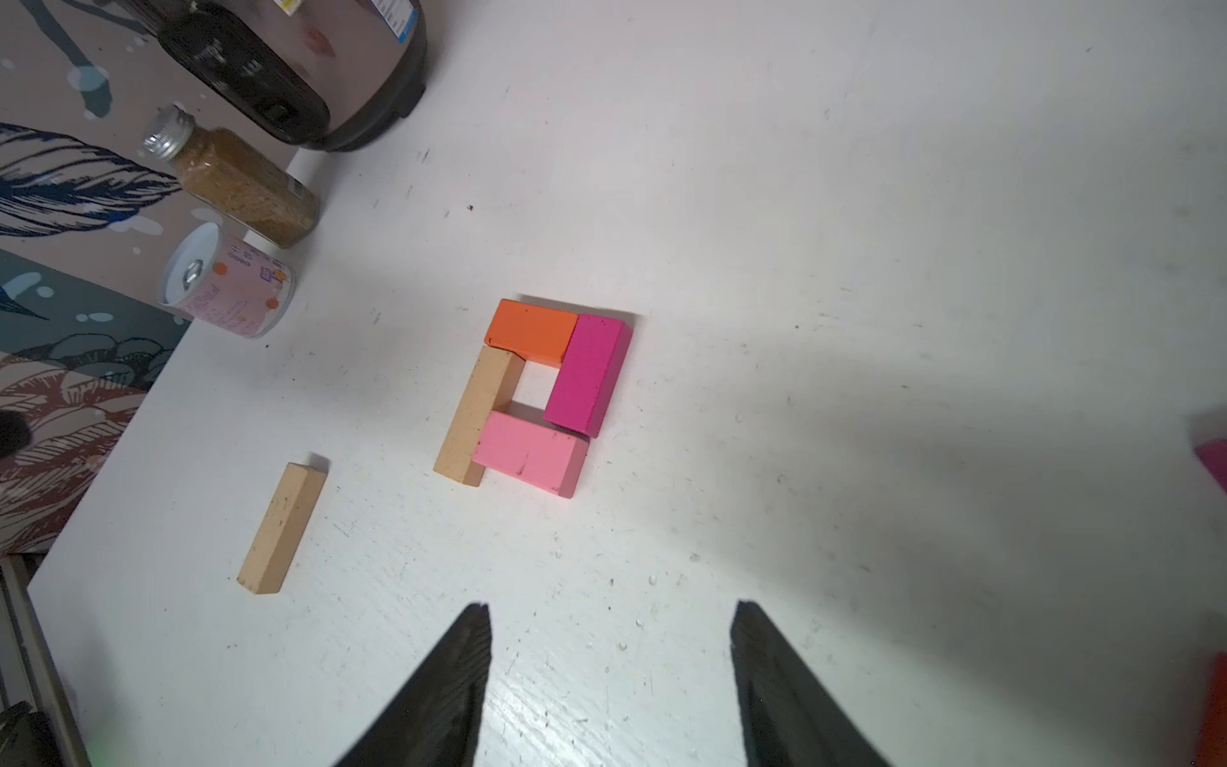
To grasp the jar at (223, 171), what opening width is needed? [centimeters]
Approx. 5.8 centimeters

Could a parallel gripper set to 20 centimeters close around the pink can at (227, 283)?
Yes

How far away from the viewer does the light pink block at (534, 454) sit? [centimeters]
Approx. 22.5 centimeters

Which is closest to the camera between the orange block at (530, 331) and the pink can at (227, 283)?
The orange block

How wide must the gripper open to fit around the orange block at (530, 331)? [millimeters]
Approx. 30 millimeters

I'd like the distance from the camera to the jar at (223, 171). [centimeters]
Approx. 35.8 centimeters

